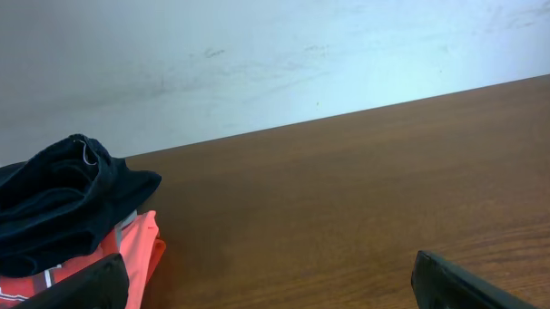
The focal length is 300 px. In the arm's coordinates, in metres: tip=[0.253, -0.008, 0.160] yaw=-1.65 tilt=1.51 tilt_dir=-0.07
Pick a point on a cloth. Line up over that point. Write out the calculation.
Cloth: pixel (5, 291)
Where the gripper would land: below the picture
Error right in the picture: about -0.176 m
Error up in the picture: about 0.053 m
Picture right, in the arm's axes = (cos(yaw), sin(yaw)) = (cos(-1.65), sin(-1.65)) = (-0.079, -0.997)
Picture up, in the arm's axes = (-sin(yaw), cos(yaw)) = (0.997, -0.079)
Move = error right * picture right + error up * picture up = -0.176 * (-0.079, -0.997) + 0.053 * (0.997, -0.079) = (0.067, 0.171) m
Goal = tip + move = (0.253, -0.008) + (0.067, 0.171) = (0.320, 0.163) m
Distance to move = sqrt(0.067^2 + 0.171^2) = 0.184 m
Lined up before the move (within 0.02 m)? 0.184 >= 0.02, so no
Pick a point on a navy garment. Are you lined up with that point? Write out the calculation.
Navy garment: pixel (58, 197)
Where the gripper would land: below the picture
Error right in the picture: about -0.169 m
Error up in the picture: about 0.114 m
Picture right, in the arm's axes = (cos(yaw), sin(yaw)) = (cos(-1.65), sin(-1.65)) = (-0.079, -0.997)
Picture up, in the arm's axes = (-sin(yaw), cos(yaw)) = (0.997, -0.079)
Move = error right * picture right + error up * picture up = -0.169 * (-0.079, -0.997) + 0.114 * (0.997, -0.079) = (0.127, 0.159) m
Goal = tip + move = (0.253, -0.008) + (0.127, 0.159) = (0.380, 0.151) m
Distance to move = sqrt(0.127^2 + 0.159^2) = 0.203 m
Lined up (within 0.02 m)? 0.203 >= 0.02, so no
